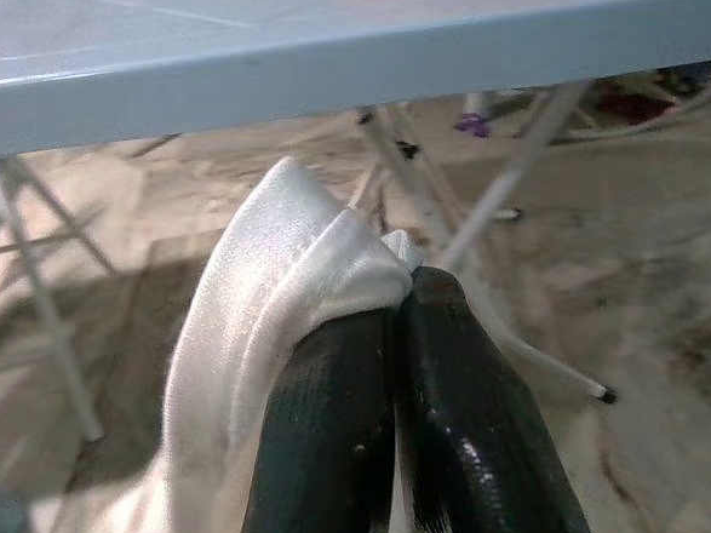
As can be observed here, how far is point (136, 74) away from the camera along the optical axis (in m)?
0.25

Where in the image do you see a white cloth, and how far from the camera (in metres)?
[280, 276], 0.070 metres

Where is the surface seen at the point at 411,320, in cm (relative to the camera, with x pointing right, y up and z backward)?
(0.8, -0.7, -6.8)

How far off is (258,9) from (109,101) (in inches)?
3.96

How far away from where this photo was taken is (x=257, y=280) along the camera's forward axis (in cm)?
7.2

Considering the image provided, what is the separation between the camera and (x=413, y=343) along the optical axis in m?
0.07

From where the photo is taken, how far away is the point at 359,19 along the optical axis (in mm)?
254

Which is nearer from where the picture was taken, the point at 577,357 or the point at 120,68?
the point at 120,68

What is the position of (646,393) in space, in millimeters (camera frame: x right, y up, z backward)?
(508, -221, -863)

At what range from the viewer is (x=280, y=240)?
7.4cm

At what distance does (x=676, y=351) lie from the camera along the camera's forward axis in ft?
2.99

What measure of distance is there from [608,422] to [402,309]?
2.990 feet

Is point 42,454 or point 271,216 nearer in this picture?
point 271,216

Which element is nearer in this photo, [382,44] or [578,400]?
[382,44]

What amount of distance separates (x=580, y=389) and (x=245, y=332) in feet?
3.03

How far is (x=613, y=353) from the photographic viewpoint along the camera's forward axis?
0.92 m

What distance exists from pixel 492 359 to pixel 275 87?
22.7cm

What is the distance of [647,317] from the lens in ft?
3.16
